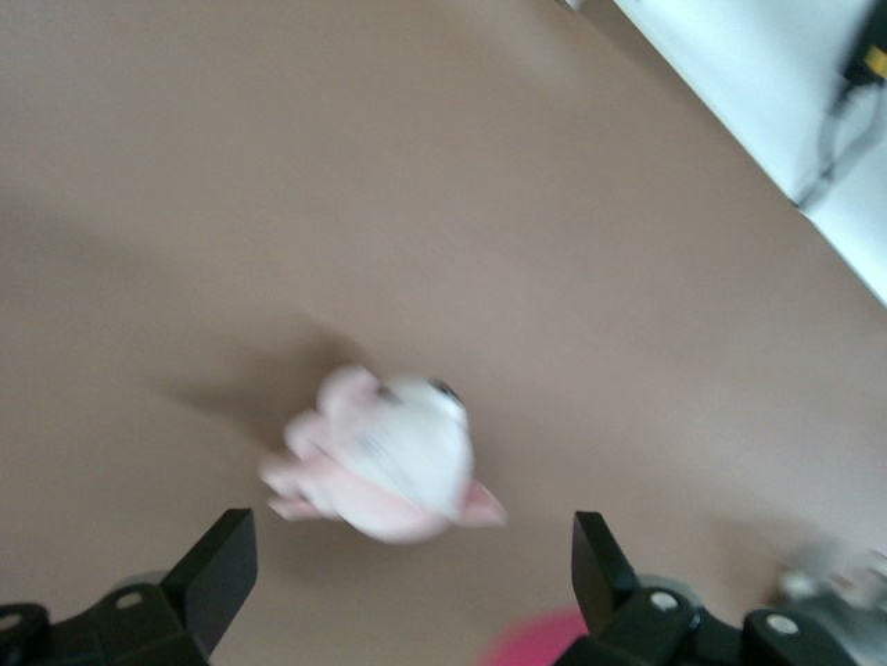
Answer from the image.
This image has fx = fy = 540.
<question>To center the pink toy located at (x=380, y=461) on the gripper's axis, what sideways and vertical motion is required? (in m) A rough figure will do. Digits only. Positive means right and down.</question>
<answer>[-0.03, 0.03]</answer>
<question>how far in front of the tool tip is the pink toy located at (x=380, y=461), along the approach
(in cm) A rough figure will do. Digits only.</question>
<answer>16</answer>
